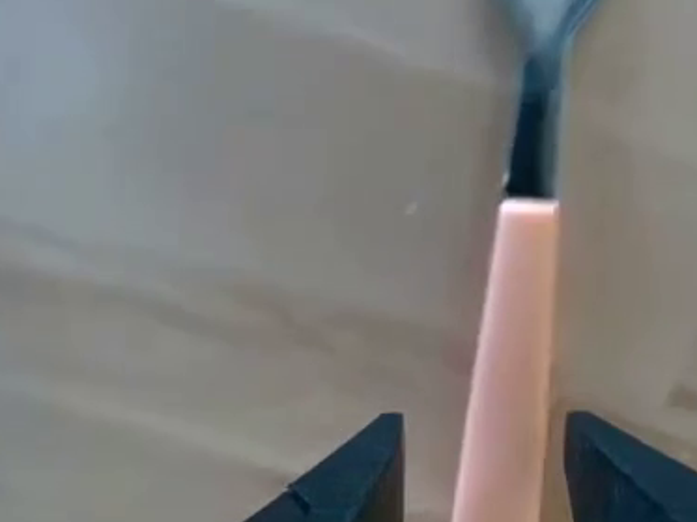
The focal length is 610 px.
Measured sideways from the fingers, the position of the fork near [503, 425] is 0.3 cm right.
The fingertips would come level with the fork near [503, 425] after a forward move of 1.4 cm.
